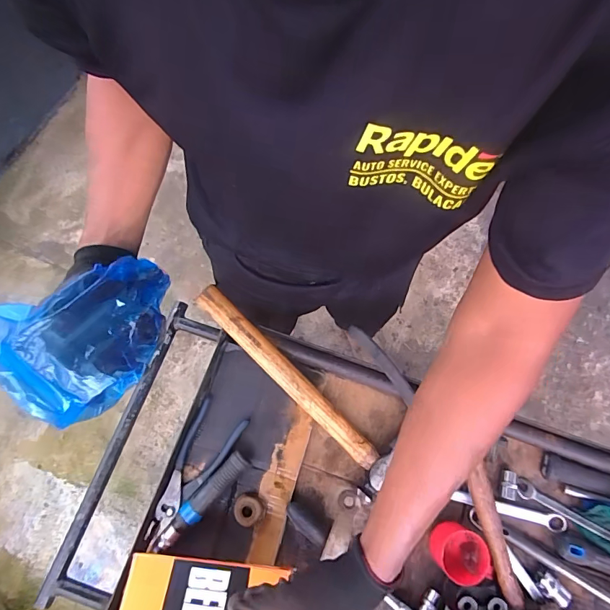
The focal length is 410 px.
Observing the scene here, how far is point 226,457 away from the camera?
585 millimetres

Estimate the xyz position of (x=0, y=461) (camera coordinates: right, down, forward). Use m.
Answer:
(-0.982, 0.503, 1.304)

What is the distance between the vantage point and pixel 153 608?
1.500 ft

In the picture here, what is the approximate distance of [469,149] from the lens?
0.239 meters

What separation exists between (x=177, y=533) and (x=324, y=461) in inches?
8.76

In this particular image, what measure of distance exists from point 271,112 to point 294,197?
8.9 centimetres

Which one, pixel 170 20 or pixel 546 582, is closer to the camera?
pixel 170 20

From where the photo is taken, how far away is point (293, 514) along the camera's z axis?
0.569m

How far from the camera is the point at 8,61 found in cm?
137.7

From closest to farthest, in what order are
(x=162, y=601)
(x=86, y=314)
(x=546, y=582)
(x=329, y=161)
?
(x=329, y=161) < (x=86, y=314) < (x=162, y=601) < (x=546, y=582)

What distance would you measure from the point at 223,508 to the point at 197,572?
10.8 centimetres

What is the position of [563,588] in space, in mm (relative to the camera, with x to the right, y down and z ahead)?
(350, 384, 558)

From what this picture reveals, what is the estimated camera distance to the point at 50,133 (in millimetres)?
1602

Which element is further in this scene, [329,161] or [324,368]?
[324,368]

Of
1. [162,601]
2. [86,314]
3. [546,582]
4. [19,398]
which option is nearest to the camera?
[19,398]

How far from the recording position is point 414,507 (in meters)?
0.353

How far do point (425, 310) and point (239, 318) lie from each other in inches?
43.28

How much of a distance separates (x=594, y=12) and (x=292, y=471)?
22.83 inches

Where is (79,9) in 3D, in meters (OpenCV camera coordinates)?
(-0.134, -0.176, 0.240)

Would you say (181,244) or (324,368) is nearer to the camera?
(324,368)

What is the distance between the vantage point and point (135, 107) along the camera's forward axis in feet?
1.483

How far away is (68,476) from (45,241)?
0.845 meters

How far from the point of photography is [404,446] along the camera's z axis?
0.371m
